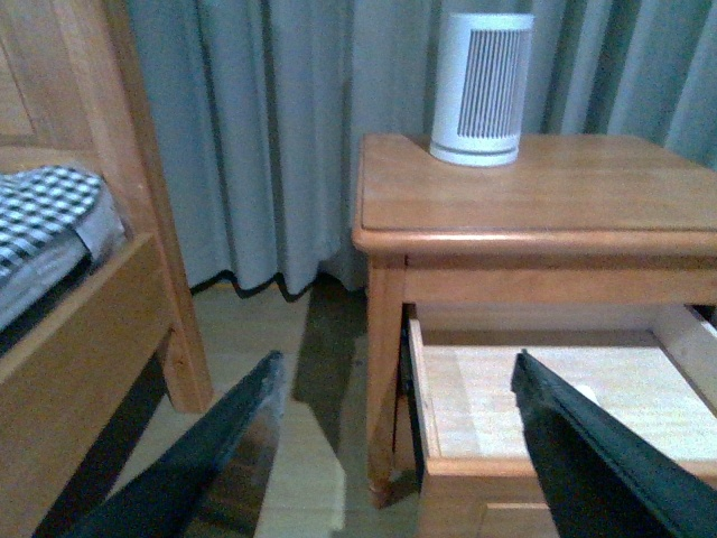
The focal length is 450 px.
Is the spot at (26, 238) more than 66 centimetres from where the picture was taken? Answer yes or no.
no
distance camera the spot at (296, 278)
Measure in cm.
~109.3 centimetres
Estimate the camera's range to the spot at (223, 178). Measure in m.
~1.000 metres
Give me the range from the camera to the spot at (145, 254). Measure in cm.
~59.2 centimetres
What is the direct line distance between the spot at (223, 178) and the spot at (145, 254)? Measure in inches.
~17.7 inches
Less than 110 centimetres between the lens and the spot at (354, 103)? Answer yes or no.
yes
